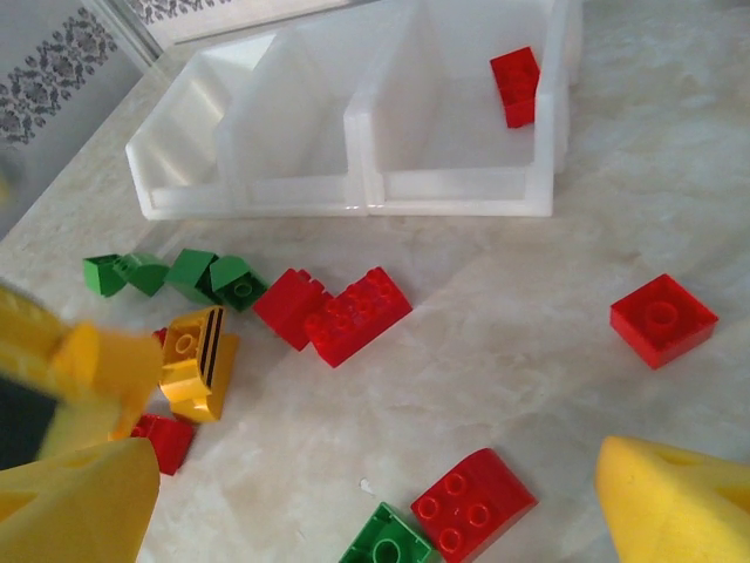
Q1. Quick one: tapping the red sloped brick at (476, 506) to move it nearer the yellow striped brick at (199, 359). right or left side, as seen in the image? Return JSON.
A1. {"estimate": "right"}

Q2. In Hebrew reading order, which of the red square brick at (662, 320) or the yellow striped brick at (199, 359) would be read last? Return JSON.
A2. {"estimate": "the yellow striped brick"}

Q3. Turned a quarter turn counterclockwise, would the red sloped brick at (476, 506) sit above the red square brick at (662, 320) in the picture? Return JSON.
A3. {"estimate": "no"}

